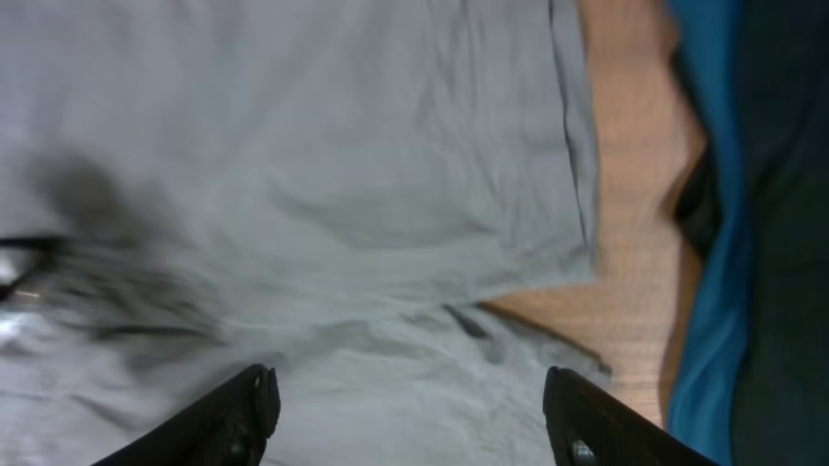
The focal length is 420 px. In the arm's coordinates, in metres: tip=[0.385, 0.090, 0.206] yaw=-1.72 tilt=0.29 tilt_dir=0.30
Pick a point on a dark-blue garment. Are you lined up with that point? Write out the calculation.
Dark-blue garment: pixel (709, 347)
Where the gripper would land: (450, 230)
Gap right in the image ≈ 0.179 m
Gap up in the image ≈ -0.073 m
Image right, in the arm's axes = (cos(yaw), sin(yaw)) = (cos(-1.72), sin(-1.72)) = (-0.149, -0.989)
Image up, in the arm's axes = (-sin(yaw), cos(yaw)) = (0.989, -0.149)
Move = gap right × image right + gap up × image up = 0.179 × (-0.149, -0.989) + (-0.073) × (0.989, -0.149) = (-0.099, -0.166) m
Target = tip + move = (0.385, 0.090) + (-0.099, -0.166) = (0.286, -0.076) m
Distance to move = √((-0.099)² + (-0.166)²) = 0.193 m
Lined up (within 0.02 m)? 0.193 ≥ 0.02, so no
